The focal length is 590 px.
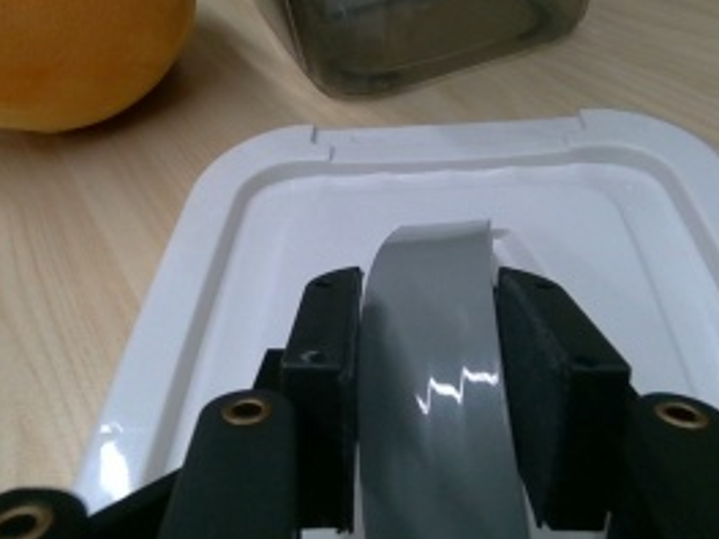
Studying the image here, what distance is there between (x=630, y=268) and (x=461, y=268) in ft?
0.301

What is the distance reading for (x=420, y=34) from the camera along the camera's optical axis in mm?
226

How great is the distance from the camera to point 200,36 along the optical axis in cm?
29.4

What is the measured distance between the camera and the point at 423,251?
0.107 meters

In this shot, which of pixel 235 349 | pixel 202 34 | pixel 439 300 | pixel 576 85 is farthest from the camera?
pixel 202 34

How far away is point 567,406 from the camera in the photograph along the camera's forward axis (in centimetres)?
7.0

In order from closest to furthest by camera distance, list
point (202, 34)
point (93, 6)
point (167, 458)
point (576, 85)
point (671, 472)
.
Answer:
point (671, 472)
point (167, 458)
point (93, 6)
point (576, 85)
point (202, 34)

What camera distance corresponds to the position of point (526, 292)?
0.090 meters

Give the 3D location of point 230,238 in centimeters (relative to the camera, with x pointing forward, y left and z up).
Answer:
(18.8, 4.1, 1.0)

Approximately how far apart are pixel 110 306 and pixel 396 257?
0.110 metres

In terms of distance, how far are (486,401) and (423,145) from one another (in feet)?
0.468

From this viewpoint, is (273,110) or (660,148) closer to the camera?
(660,148)

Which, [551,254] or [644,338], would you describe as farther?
[551,254]

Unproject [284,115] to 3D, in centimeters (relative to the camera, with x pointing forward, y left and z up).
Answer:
(23.9, 3.0, 6.2)

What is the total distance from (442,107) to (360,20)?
4.5 centimetres

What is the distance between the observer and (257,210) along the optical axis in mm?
197

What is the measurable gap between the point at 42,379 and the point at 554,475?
144mm

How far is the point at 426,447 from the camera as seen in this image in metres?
0.080

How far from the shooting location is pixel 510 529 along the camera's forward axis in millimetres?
74

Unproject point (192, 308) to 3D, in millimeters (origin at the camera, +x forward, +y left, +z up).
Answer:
(168, 47, -11)

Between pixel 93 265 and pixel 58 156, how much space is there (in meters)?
0.071

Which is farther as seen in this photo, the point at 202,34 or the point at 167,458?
the point at 202,34

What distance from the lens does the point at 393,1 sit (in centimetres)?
21.2
